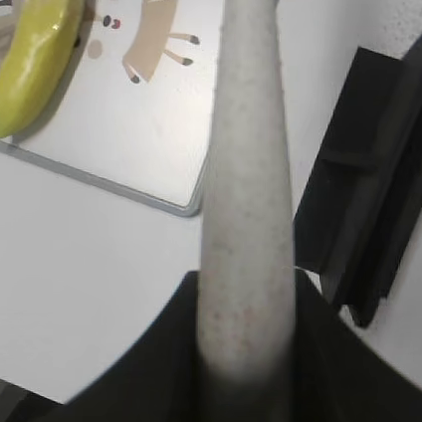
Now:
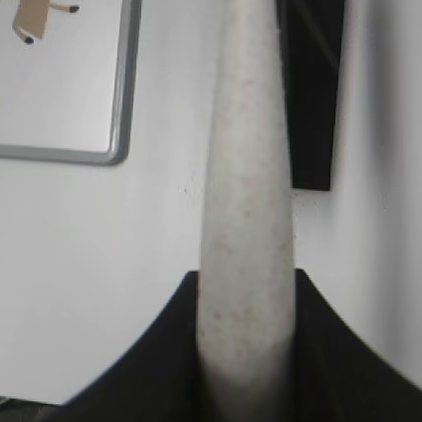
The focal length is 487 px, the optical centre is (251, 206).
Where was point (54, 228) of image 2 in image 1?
[117, 262]
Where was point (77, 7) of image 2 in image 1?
[191, 61]
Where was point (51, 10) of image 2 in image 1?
[164, 56]
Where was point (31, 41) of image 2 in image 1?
[137, 81]
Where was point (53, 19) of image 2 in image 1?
[164, 66]
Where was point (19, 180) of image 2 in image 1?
[94, 208]
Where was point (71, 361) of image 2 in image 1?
hidden
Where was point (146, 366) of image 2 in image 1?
on the gripper
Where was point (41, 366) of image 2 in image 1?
[77, 381]
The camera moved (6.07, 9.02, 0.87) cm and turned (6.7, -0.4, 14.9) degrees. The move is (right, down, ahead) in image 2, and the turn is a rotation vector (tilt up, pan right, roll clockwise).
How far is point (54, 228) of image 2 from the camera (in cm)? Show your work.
In image 1: (117, 262)
Lens distortion: small
Without the rotation = (117, 262) rotated by (-6.7, 0.4, -14.9) degrees = (144, 353)
Shift in y = 353 - 228 = 125 px
Pixels from centre = 353 - 206 = 147 px
Depth = (focal length * move down - pixels from centre * move ahead) / shift = (487 * 9.02 - 147 * 0.87) / 125 = (4392.74 - 127.89) / 125 = 4264.85 / 125 = 34.1 cm
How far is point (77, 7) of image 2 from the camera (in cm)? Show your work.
In image 1: (191, 61)
Lens distortion: small
Without the rotation = (191, 61) rotated by (-6.7, 0.4, -14.9) degrees = (169, 140)
Shift in y = 140 - 7 = 133 px
Pixels from centre = 140 - 206 = -66 px
Depth = (focal length * move down - pixels from centre * move ahead) / shift = (487 * 9.02 - (-66) * 0.87) / 133 = (4392.74 - (-57.42)) / 133 = 4450.16 / 133 = 33.5 cm
